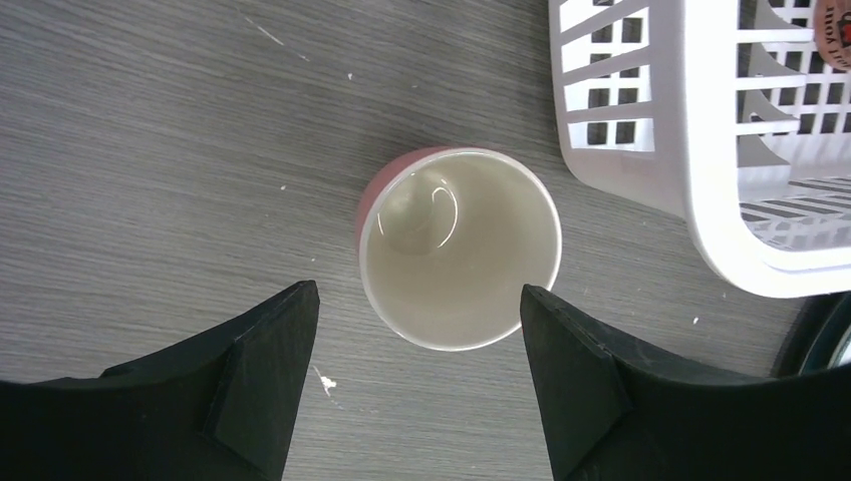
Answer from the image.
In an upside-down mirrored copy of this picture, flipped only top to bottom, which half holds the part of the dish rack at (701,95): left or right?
right

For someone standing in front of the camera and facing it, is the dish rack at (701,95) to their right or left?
left

